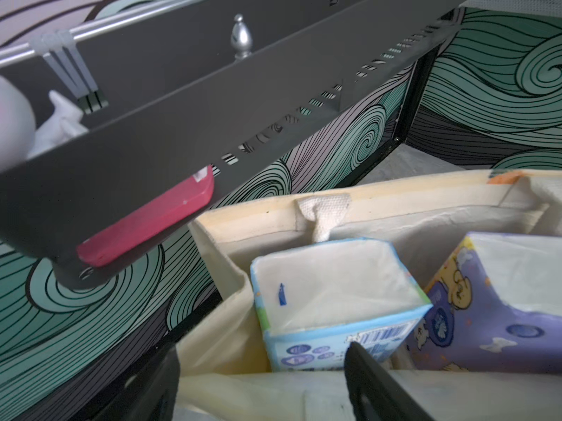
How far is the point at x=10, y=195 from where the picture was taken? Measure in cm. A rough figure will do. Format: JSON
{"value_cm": 7}

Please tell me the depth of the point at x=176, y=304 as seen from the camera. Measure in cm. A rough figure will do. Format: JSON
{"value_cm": 39}

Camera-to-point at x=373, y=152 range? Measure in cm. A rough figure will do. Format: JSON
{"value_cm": 66}

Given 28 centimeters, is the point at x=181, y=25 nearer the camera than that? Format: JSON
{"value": true}

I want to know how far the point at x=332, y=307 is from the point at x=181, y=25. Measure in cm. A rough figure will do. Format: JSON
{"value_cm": 22}

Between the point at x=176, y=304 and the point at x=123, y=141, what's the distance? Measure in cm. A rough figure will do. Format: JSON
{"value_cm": 38}

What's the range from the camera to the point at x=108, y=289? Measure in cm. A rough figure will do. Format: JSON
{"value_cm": 29}

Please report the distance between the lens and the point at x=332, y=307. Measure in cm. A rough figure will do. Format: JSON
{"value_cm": 14}

